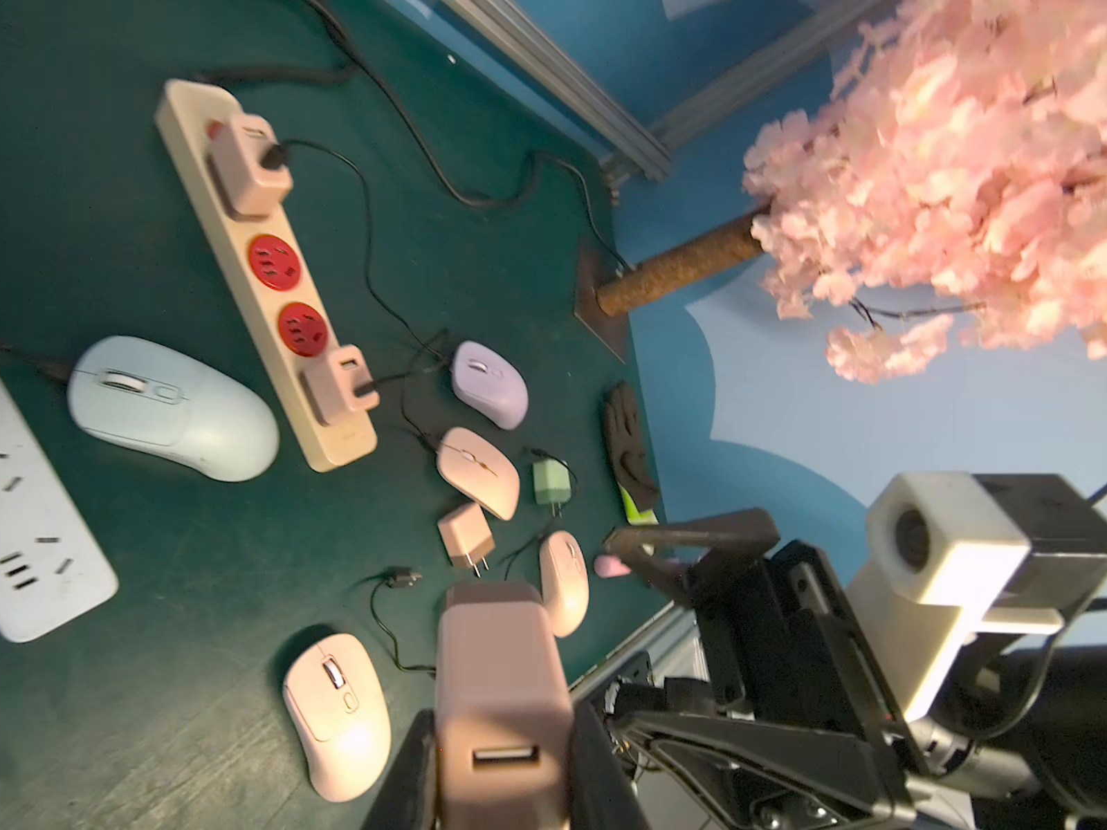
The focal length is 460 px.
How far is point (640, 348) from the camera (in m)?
0.82
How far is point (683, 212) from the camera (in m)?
0.75
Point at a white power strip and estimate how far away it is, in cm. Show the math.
Pixel: (194, 105)
Edge pixels: (228, 284), (301, 254)
Apparent size = sqrt((301 - 228)**2 + (284 - 254)**2) = 79 px
Real size ~ 5.1 cm
Distance = focal length * real size / apparent size = 460 * 5.1 / 79 = 29.7 cm
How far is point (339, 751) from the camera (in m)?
0.30
